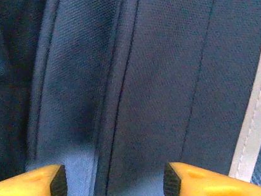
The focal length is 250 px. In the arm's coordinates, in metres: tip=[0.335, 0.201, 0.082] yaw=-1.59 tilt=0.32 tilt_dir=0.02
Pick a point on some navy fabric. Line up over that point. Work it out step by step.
Navy fabric: pixel (174, 43)
Where the gripper would land: (115, 159)
Gap right in the image ≈ 0.025 m
Gap up in the image ≈ 0.049 m
Image right, in the arm's axes = (cos(yaw), sin(yaw)) = (cos(-1.59), sin(-1.59)) = (-0.019, -1.000)
Image up, in the arm's axes = (-sin(yaw), cos(yaw)) = (1.000, -0.019)
Move = gap right · image right + gap up · image up = 0.025 · (-0.019, -1.000) + 0.049 · (1.000, -0.019) = (0.049, -0.026) m
Target = tip + move = (0.335, 0.201) + (0.049, -0.026) = (0.384, 0.175) m
Length of the move = √(0.049² + (-0.026)²) = 0.055 m
Lined up to begin with (within 0.02 m)? 0.055 ≥ 0.02, so no
